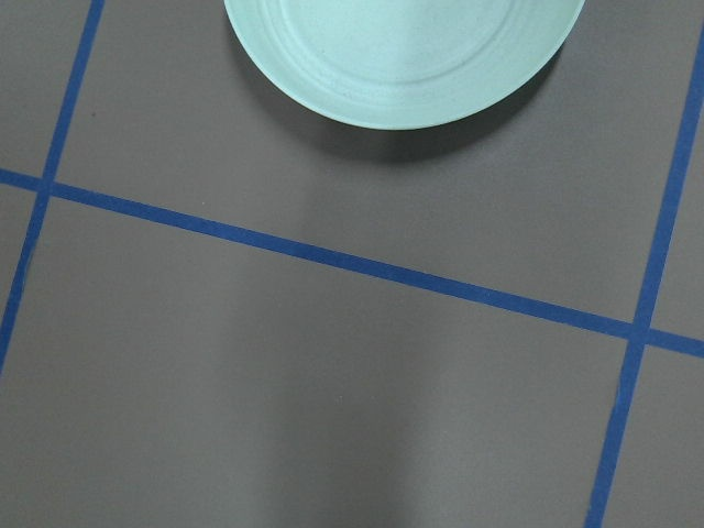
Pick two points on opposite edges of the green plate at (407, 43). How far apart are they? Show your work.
Real size ≈ 17.3 cm
Edge pixels: (255, 65), (545, 65)
Size in pixels = 545 - 255 = 290 px
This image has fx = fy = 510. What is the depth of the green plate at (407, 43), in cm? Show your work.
Distance = focal length * real size / size in pixels = 510 * 17.3 / 290 = 30.4 cm
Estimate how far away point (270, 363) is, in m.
0.335
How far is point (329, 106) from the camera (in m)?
0.318
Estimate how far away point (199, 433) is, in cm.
33.8
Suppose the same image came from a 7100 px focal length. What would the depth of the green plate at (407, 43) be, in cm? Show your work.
Distance = focal length * real size / size in pixels = 7100 * 17.3 / 290 = 423.6 cm
